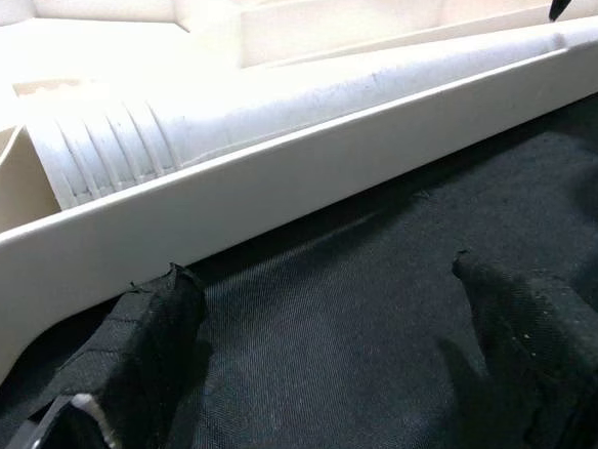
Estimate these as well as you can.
Prompt: In this picture, how far from the camera is pixel [538, 247]? Use centimetres. Number only.
Response: 15.8

Prompt: Give the range difference of pixel [505, 251] relative to pixel [347, 376]. Use centimetres. Number only.
Response: 3.9

Prompt: How far into the scene is pixel [442, 385], counting from the camera? Use centimetres. Number only.
Response: 11.7

Prompt: Find the distance between pixel [273, 446] and the camera. Use centimetres. Number only.
Response: 9.8

